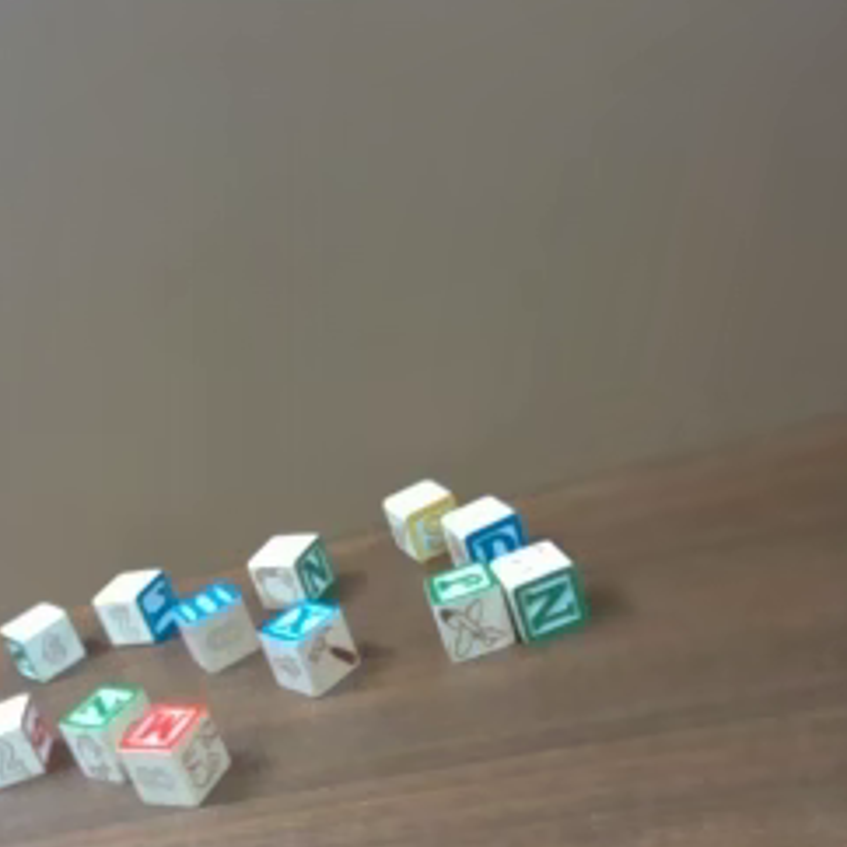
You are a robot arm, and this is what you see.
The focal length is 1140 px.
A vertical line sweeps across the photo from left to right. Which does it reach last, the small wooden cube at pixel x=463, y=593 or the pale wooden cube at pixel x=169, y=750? The small wooden cube.
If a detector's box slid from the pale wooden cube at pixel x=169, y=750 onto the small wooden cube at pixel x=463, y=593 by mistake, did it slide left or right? Right.
